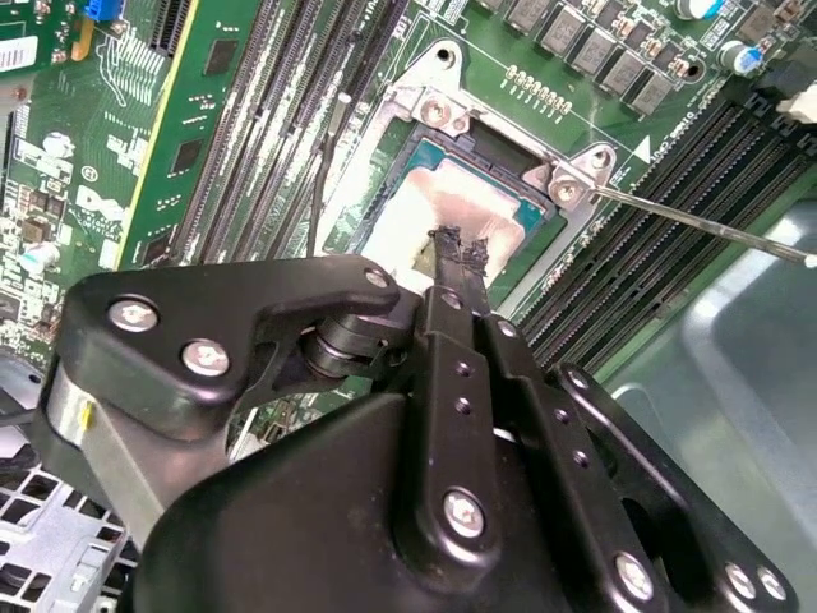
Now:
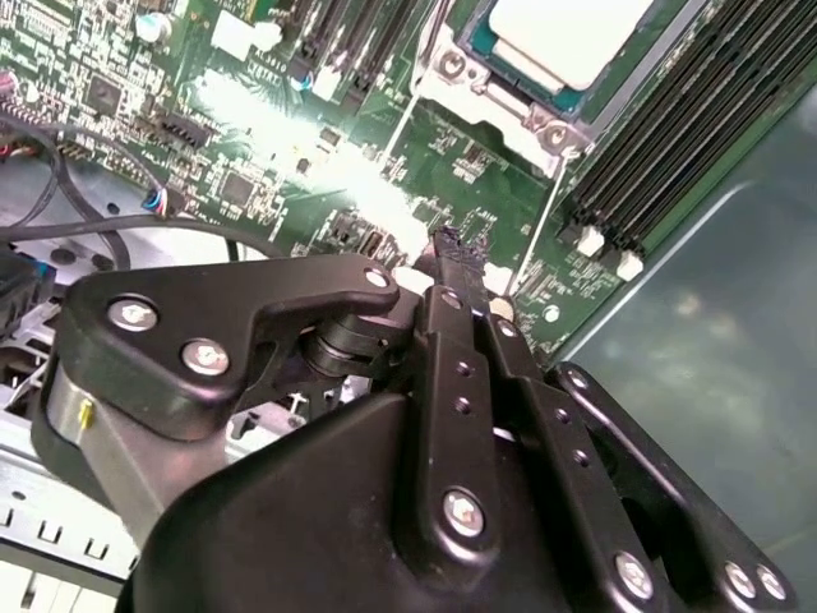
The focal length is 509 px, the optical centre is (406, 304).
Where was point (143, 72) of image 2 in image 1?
[37, 285]
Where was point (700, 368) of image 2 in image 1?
hidden
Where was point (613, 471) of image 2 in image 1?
on the gripper
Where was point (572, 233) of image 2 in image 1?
hidden
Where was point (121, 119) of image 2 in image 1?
[24, 322]
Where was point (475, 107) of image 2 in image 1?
hidden
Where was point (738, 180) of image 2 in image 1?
[629, 378]
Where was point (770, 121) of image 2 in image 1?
[657, 327]
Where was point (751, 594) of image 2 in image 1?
on the gripper
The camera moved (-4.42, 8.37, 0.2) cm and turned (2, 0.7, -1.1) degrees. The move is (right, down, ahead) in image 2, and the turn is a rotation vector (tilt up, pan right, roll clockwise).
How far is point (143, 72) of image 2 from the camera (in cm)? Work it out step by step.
In image 1: (37, 285)
Lens distortion: small
With the camera's turn undone = (37, 285) rotated by (-2, -0.7, 1.1) degrees = (28, 295)
Disparity in y = 295 − 72 = 223 px
Pixels from centre = 295 − 304 = -9 px
Depth = (focal length × move down − pixels from centre × move ahead) ÷ disparity = (509 × 8.37 − (-9) × 0.2) ÷ 223 = (4260.33 − (-1.8)) ÷ 223 = 4262.13 ÷ 223 = 19.1 cm
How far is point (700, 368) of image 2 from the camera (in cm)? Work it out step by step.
In image 1: hidden, so can't triangulate
Depth ≈ 23.5 cm
